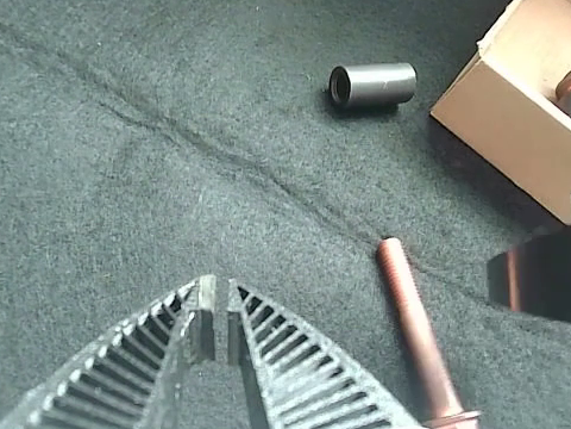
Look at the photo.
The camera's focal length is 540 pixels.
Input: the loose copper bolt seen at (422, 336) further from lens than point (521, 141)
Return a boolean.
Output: False
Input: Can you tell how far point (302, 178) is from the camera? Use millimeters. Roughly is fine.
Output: ~201 mm
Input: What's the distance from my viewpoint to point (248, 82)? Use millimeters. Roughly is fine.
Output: ~209 mm
